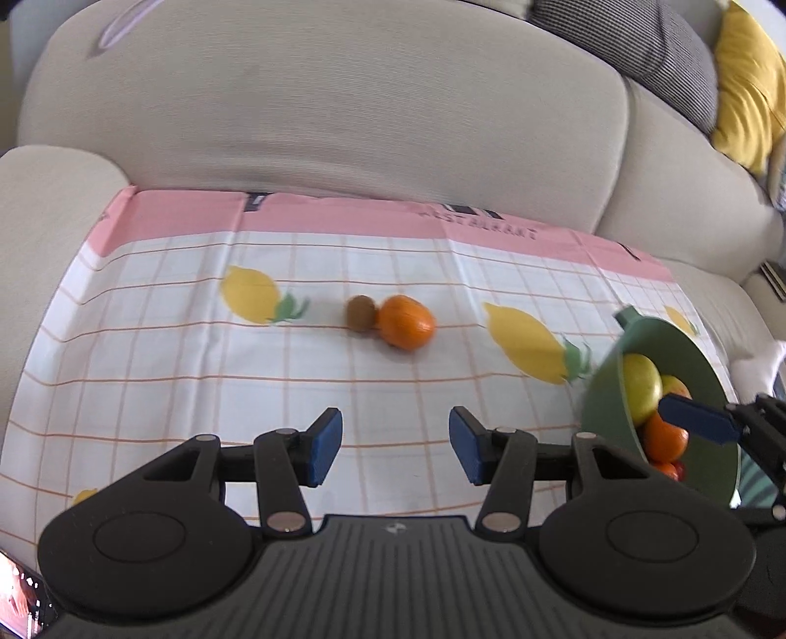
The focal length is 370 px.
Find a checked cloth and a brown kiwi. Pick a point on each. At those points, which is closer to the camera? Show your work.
Checked cloth: at (172, 354), depth ≈ 25.3 cm
Brown kiwi: at (361, 312), depth ≈ 28.9 cm
Depths: 25.3 < 28.9
Answer: checked cloth
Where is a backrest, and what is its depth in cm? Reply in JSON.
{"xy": [320, 123], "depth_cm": 39.7}
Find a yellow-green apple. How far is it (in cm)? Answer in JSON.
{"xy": [641, 388], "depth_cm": 26.4}
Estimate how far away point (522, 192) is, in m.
0.50
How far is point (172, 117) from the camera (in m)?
0.35
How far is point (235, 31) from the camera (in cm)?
30.4
